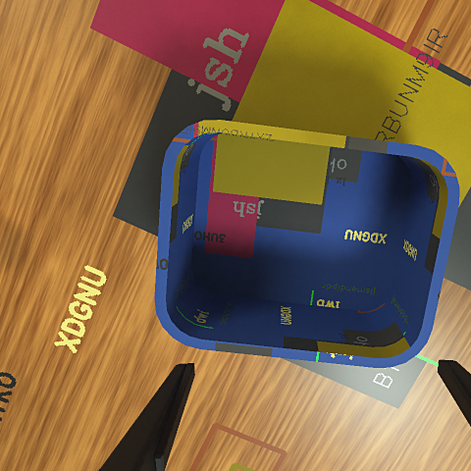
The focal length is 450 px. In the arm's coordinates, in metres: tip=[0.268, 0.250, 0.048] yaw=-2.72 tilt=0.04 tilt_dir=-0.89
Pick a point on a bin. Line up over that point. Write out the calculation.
Bin: at (302, 243)
Spot straight below the gripper: (300, 249)
Error right in the picture: about 0.001 m
Error up in the picture: about 0.003 m
Picture right, in the arm's axes = (cos(yaw), sin(yaw)) = (cos(-2.72), sin(-2.72)) = (-0.912, -0.409)
Picture up, in the arm's axes = (-sin(yaw), cos(yaw)) = (0.409, -0.912)
Move = error right * picture right + error up * picture up = 0.001 * (-0.912, -0.409) + 0.003 * (0.409, -0.912) = (0.000, -0.003) m
New position = tip + move = (0.268, 0.250) + (0.000, -0.003) = (0.268, 0.247) m
Distance to move = sqrt(0.000^2 + (-0.003)^2) = 0.003 m
Lined up before moving (within 0.02 m)? 0.003 < 0.02, so yes
